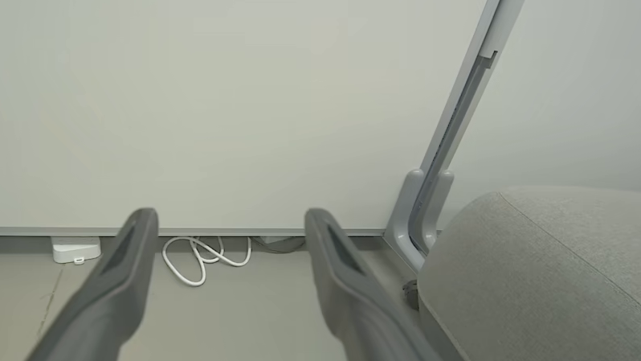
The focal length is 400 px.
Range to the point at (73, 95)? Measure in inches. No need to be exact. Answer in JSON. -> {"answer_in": 23}
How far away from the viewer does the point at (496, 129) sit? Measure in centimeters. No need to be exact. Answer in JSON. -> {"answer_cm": 94}
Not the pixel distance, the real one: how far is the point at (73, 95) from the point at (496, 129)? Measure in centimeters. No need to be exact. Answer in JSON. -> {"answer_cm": 85}
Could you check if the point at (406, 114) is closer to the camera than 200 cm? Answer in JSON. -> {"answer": true}
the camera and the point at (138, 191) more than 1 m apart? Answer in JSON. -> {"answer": false}
